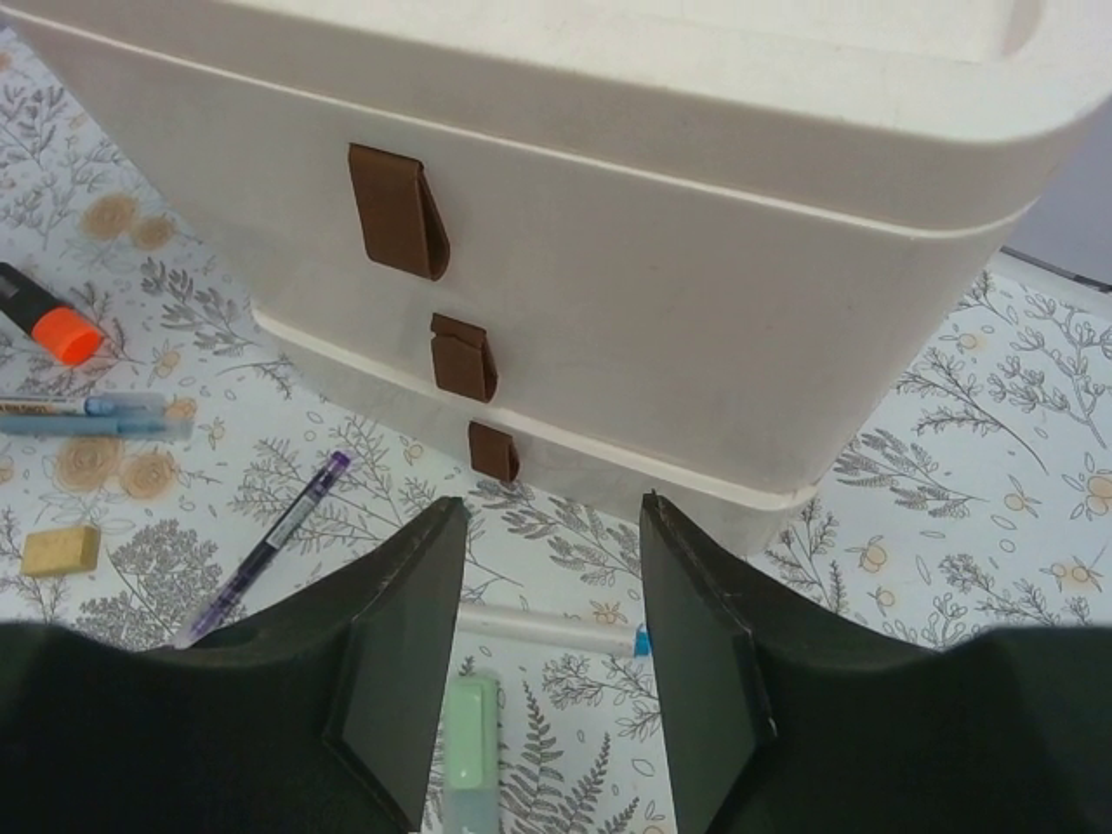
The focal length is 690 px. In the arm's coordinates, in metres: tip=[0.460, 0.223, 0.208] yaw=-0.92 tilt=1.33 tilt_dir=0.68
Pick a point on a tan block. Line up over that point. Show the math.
Tan block: at (52, 551)
Going straight down, the gripper lands at: (593, 643)
Gap right in the picture ≈ -0.279 m
Gap up in the picture ≈ 0.046 m
Picture right, in the arm's axes = (cos(yaw), sin(yaw)) = (cos(-0.92), sin(-0.92)) = (0.606, -0.796)
Picture up, in the arm's axes = (-sin(yaw), cos(yaw)) = (0.796, 0.606)
Move = gap right × picture right + gap up × picture up = -0.279 × (0.606, -0.796) + 0.046 × (0.796, 0.606) = (-0.132, 0.250) m
Target = tip + move = (0.460, 0.223) + (-0.132, 0.250) = (0.328, 0.473) m
Distance to move = √((-0.132)² + 0.250²) = 0.283 m
Lined up before the move (within 0.02 m)? 0.283 ≥ 0.02, so no
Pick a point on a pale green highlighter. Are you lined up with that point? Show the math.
Pale green highlighter: at (473, 695)
Going straight down, the gripper lands at: (593, 643)
Gap right in the picture ≈ -0.055 m
Gap up in the picture ≈ -0.022 m
Picture right, in the arm's axes = (cos(yaw), sin(yaw)) = (cos(-0.92), sin(-0.92)) = (0.606, -0.796)
Picture up, in the arm's axes = (-sin(yaw), cos(yaw)) = (0.796, 0.606)
Move = gap right × picture right + gap up × picture up = -0.055 × (0.606, -0.796) + (-0.022) × (0.796, 0.606) = (-0.051, 0.030) m
Target = tip + move = (0.460, 0.223) + (-0.051, 0.030) = (0.409, 0.253) m
Distance to move = √((-0.051)² + 0.030²) = 0.059 m
Lined up (within 0.02 m)? 0.059 ≥ 0.02, so no
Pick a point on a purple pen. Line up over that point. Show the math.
Purple pen: at (261, 556)
Going straight down, the gripper lands at: (593, 643)
Gap right in the picture ≈ -0.168 m
Gap up in the picture ≈ 0.043 m
Picture right, in the arm's axes = (cos(yaw), sin(yaw)) = (cos(-0.92), sin(-0.92)) = (0.606, -0.796)
Picture up, in the arm's axes = (-sin(yaw), cos(yaw)) = (0.796, 0.606)
Move = gap right × picture right + gap up × picture up = -0.168 × (0.606, -0.796) + 0.043 × (0.796, 0.606) = (-0.068, 0.160) m
Target = tip + move = (0.460, 0.223) + (-0.068, 0.160) = (0.392, 0.383) m
Distance to move = √((-0.068)² + 0.160²) = 0.174 m
Lined up before the move (within 0.02 m)? 0.174 ≥ 0.02, so no
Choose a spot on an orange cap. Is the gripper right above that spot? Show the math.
Orange cap: at (63, 330)
Going straight down, the gripper lands at: (593, 643)
Gap right in the picture ≈ -0.313 m
Gap up in the picture ≈ 0.178 m
Picture right, in the arm's axes = (cos(yaw), sin(yaw)) = (cos(-0.92), sin(-0.92)) = (0.606, -0.796)
Picture up, in the arm's axes = (-sin(yaw), cos(yaw)) = (0.796, 0.606)
Move = gap right × picture right + gap up × picture up = -0.313 × (0.606, -0.796) + 0.178 × (0.796, 0.606) = (-0.048, 0.357) m
Target = tip + move = (0.460, 0.223) + (-0.048, 0.357) = (0.412, 0.580) m
Distance to move = √((-0.048)² + 0.357²) = 0.360 m
Lined up (within 0.02 m)? 0.360 ≥ 0.02, so no
